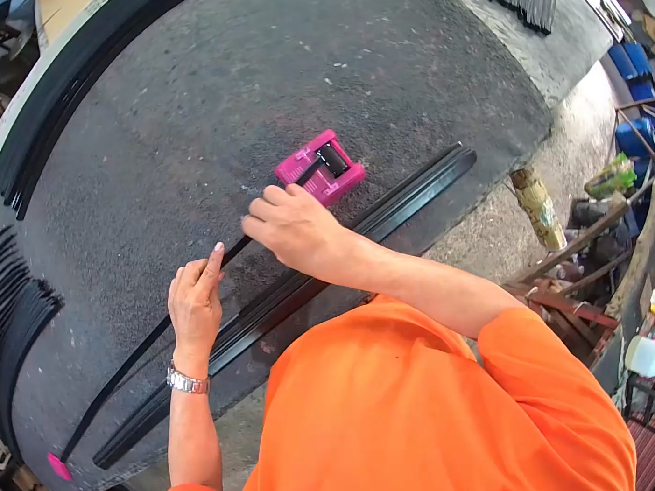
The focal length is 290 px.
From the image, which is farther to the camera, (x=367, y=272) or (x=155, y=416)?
(x=155, y=416)

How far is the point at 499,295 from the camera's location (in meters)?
0.287

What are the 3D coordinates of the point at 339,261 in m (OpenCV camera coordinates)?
(0.013, 0.018, 0.315)

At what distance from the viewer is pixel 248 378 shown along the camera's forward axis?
1.520 ft

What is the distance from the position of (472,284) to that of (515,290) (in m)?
1.410

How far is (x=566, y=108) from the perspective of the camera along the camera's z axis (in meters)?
1.292

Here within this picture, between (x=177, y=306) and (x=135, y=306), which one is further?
(x=135, y=306)

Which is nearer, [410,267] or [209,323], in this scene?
[410,267]

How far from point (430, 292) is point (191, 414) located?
345 millimetres

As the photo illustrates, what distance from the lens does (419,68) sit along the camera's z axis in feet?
1.497

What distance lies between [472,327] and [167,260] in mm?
483

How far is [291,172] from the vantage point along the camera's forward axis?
42.8 centimetres

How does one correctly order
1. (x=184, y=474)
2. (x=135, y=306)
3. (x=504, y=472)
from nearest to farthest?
(x=504, y=472) < (x=184, y=474) < (x=135, y=306)

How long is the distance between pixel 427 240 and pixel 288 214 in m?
0.270

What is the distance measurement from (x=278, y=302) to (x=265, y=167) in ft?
0.742

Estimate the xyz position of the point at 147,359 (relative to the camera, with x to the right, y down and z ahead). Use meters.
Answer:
(-0.350, 0.217, 0.446)

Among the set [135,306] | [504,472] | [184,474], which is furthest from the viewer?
[135,306]

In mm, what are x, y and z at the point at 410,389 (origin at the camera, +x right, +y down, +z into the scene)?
(80, 136, 242)

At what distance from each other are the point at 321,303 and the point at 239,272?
14.5 centimetres

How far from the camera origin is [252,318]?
1.510ft

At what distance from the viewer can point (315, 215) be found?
0.327 m

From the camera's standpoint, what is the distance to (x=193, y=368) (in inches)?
12.88

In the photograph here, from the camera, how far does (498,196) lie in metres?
1.313
